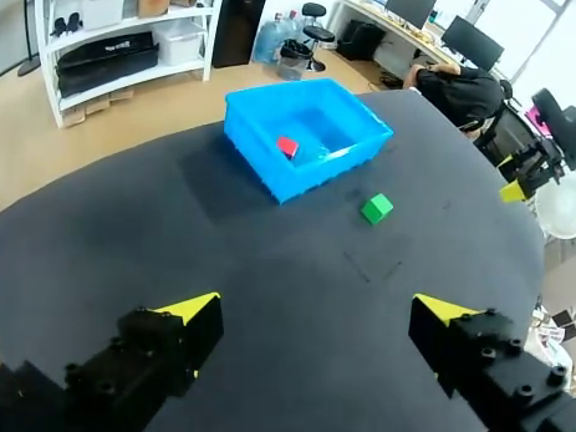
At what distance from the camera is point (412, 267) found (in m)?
0.343

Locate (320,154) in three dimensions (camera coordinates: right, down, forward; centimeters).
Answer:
(5.2, -9.9, 41.6)

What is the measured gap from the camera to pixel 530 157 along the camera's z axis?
0.890 ft

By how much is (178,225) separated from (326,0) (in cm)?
266.3

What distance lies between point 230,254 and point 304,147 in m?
0.216

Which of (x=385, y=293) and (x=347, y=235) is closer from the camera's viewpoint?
(x=385, y=293)

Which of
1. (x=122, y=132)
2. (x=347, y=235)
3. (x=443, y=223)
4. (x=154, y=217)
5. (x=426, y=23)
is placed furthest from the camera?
(x=426, y=23)

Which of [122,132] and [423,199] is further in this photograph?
[122,132]

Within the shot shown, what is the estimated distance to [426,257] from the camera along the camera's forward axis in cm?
36.1

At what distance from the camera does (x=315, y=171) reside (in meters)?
0.319

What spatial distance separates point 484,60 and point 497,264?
2504 millimetres

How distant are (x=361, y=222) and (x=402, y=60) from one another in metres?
2.922

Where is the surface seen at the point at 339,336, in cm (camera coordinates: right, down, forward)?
(5.4, 13.6, 26.7)

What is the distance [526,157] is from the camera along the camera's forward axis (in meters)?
0.277

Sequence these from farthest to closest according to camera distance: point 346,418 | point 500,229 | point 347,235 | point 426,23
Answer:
point 426,23 → point 500,229 → point 347,235 → point 346,418

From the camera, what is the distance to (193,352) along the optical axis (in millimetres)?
81

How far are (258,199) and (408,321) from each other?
255mm

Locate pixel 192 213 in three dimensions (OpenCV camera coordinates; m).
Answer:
(-0.118, -0.002, 0.308)

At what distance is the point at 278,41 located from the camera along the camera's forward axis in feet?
5.945

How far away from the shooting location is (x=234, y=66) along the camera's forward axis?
183.4 centimetres

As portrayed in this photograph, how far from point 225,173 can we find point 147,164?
0.116m

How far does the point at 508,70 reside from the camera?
178.9 cm
